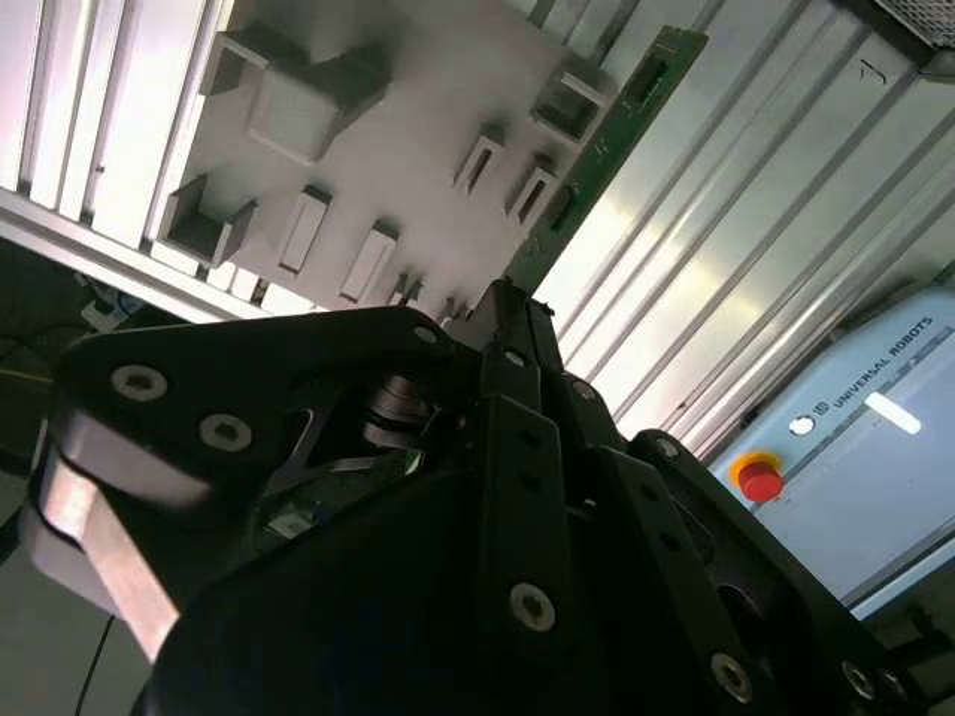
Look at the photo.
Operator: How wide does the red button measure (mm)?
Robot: 28
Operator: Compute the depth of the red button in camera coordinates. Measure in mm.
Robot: 424
